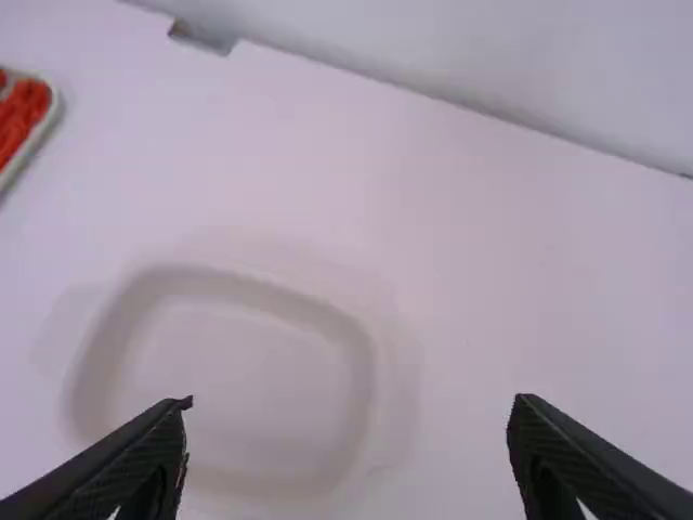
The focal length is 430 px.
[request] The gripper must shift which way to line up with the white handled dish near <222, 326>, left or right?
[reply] Left.
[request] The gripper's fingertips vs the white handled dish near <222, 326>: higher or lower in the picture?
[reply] Lower.
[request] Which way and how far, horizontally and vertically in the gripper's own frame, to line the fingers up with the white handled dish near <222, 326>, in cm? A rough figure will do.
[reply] Left by 10 cm, down by 11 cm.
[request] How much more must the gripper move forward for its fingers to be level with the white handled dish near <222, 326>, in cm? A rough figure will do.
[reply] About 19 cm.
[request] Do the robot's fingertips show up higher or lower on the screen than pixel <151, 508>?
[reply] Higher.
